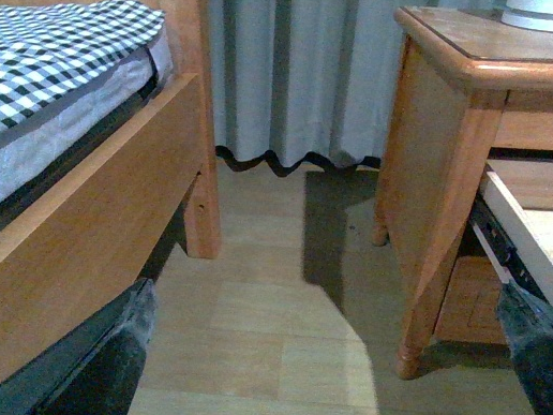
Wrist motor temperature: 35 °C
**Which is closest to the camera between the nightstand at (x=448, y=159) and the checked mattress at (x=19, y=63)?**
checked mattress

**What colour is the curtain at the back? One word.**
Grey

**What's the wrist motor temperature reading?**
35 °C

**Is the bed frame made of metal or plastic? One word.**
Wood

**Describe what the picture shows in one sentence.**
A gripper's two dark fingers frame a gap between a wooden bed and a wooden cabinet with an open drawer, with a curtain hanging behind.

